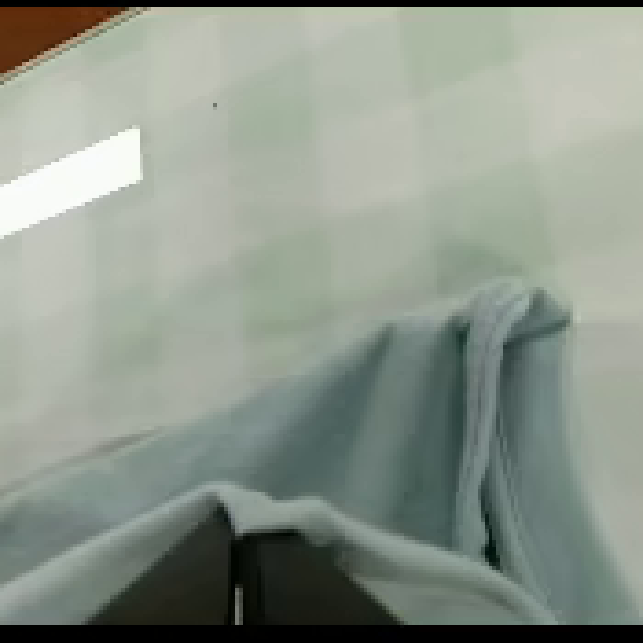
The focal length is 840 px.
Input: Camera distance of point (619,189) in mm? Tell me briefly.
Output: 285 mm from the camera.
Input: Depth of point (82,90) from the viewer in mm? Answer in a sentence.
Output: Its depth is about 406 mm.
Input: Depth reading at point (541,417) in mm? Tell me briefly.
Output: 274 mm.
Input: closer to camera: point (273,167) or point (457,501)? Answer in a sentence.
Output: The closer one is point (457,501).
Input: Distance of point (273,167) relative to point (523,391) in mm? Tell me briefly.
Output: About 137 mm apart.
